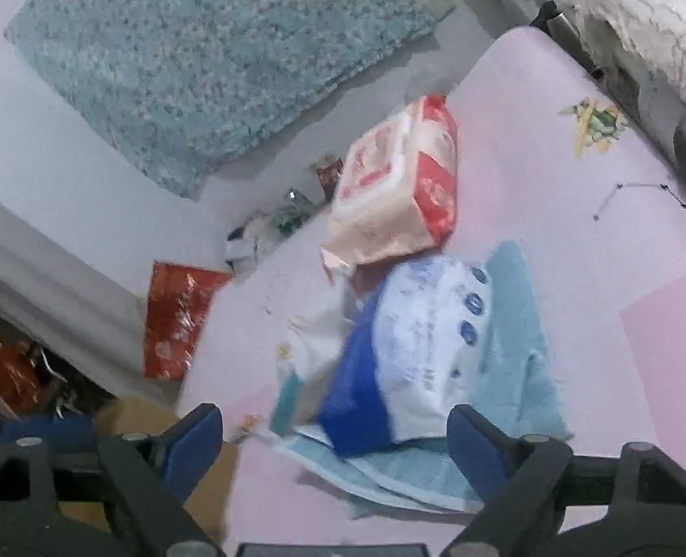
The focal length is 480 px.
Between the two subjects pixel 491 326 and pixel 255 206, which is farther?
pixel 255 206

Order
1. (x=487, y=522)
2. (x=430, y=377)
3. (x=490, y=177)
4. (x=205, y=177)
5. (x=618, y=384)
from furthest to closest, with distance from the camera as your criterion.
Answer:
(x=205, y=177) → (x=490, y=177) → (x=430, y=377) → (x=618, y=384) → (x=487, y=522)

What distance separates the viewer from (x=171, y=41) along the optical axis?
1.504m

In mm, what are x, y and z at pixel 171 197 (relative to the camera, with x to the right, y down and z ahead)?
(-732, -352, 1978)

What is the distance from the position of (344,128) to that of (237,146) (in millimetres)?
415

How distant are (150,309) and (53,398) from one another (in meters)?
0.813

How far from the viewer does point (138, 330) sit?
162.7cm

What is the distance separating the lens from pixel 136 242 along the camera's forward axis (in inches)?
68.05

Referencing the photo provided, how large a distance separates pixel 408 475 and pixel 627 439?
11.5 cm

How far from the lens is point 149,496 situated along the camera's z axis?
0.066 m

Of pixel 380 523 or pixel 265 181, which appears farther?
pixel 265 181

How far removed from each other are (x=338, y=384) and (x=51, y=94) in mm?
2106

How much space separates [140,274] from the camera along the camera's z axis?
1669 millimetres

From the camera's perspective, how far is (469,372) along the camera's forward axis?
0.260 meters

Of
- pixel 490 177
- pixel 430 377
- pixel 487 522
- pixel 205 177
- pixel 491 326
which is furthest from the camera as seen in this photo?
pixel 205 177

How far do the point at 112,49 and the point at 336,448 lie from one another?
1.791 metres

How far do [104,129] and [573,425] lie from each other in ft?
6.532

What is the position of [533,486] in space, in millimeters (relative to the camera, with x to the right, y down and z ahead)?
(32, 34, 70)

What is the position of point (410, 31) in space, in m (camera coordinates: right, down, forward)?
(0.226, -0.825, 1.455)

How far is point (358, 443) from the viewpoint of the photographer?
25.8 centimetres

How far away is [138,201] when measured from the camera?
1.838 m

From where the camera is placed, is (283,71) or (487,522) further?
(283,71)

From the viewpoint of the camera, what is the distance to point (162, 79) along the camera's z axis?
1605 millimetres
